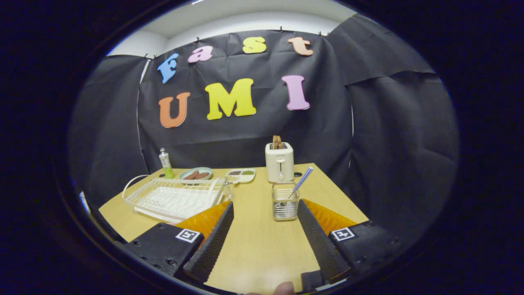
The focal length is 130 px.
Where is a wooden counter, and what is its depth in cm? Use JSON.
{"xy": [253, 241], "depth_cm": 23.6}
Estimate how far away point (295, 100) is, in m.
0.829
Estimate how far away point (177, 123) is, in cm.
81.1
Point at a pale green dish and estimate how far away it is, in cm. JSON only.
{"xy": [196, 173], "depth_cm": 69.6}
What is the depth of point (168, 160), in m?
0.624
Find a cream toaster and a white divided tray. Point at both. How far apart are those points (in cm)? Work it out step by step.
Cream toaster: pixel (279, 161), depth ~ 54.9 cm
White divided tray: pixel (240, 175), depth ~ 67.9 cm
Gap across the image ~ 21.2 cm
Depth gap = 67.9 - 54.9 = 13.0 cm
Distance = sqrt(gap across the image**2 + depth gap**2) = sqrt(21.2**2 + 13.0**2) = 24.9 cm
